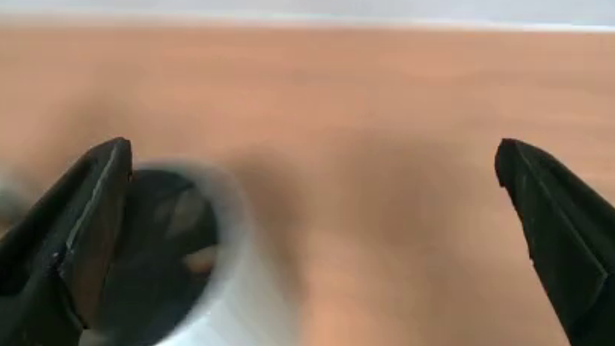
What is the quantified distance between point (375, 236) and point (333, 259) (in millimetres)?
48

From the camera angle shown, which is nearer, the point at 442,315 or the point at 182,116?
the point at 442,315

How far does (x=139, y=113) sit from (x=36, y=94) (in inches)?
6.61

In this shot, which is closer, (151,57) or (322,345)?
(322,345)

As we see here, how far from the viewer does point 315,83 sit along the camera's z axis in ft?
2.06

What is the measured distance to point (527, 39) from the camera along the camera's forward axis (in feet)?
1.87

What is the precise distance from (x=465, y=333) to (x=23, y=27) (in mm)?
872

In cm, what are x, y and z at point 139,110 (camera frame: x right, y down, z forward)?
(-24.6, -9.0, 69.8)

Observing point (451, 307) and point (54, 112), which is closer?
point (451, 307)

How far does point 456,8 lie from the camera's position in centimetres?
56.7

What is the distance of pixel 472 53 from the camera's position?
1.934ft

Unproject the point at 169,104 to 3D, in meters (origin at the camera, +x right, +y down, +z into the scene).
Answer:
(-0.199, -0.098, 0.692)

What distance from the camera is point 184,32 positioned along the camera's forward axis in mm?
741

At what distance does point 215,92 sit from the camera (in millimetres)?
681

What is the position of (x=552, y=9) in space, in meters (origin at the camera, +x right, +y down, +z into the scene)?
(0.264, -0.176, 0.538)

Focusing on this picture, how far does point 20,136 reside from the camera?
71.7cm

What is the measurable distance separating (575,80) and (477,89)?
0.10 m

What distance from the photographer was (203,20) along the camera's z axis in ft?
2.36

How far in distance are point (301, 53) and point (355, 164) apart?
191 mm

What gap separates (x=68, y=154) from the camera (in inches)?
25.91

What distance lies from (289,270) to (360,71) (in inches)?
10.74
